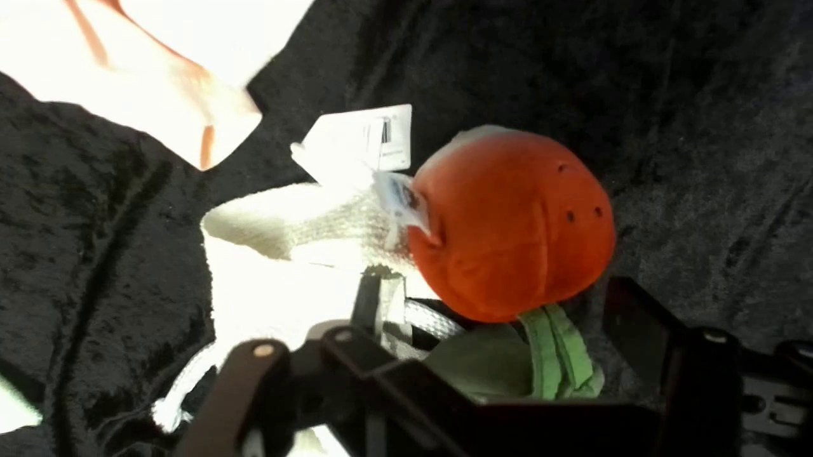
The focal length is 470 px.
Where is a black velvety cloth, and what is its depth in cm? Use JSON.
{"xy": [664, 84], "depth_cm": 19.4}
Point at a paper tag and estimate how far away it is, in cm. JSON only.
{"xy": [357, 135], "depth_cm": 21.7}
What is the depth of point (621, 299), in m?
0.15
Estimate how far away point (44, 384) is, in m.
0.36
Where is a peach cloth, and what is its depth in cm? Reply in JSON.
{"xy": [86, 56], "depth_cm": 17.1}
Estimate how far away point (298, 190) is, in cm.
22.9
